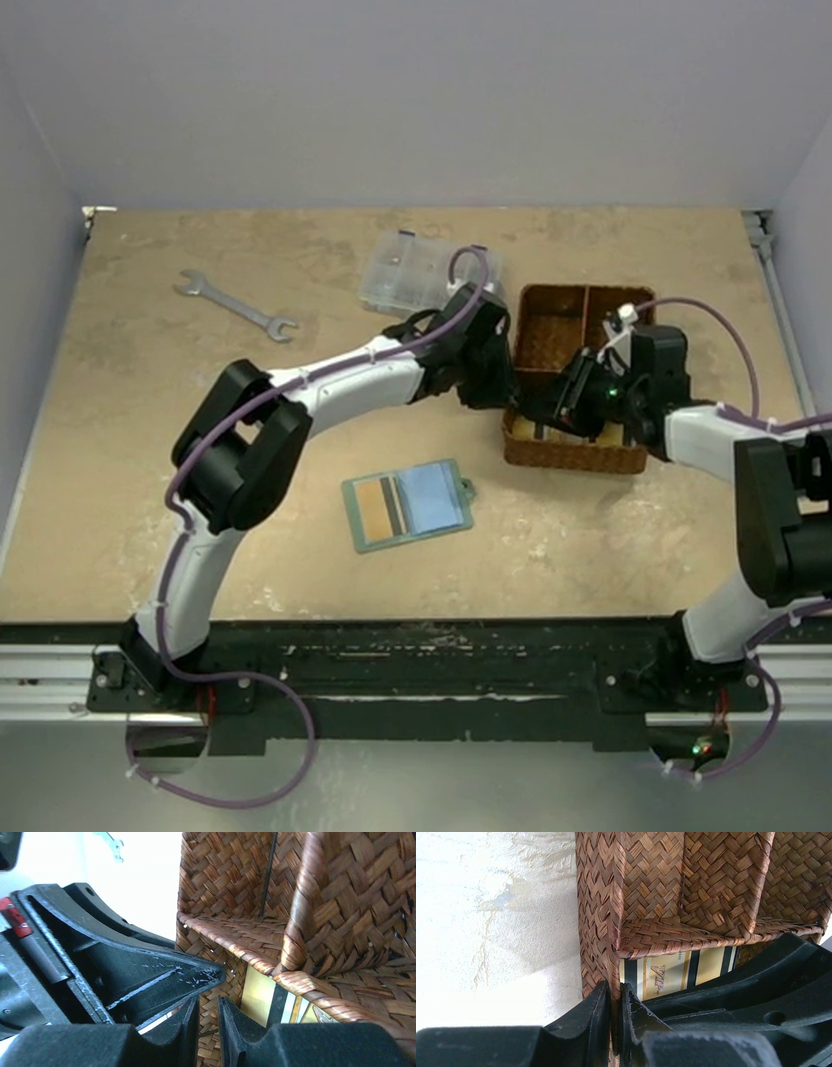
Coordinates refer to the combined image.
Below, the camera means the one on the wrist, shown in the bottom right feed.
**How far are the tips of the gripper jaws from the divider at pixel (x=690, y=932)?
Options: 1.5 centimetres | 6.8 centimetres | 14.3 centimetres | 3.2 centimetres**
6.8 centimetres

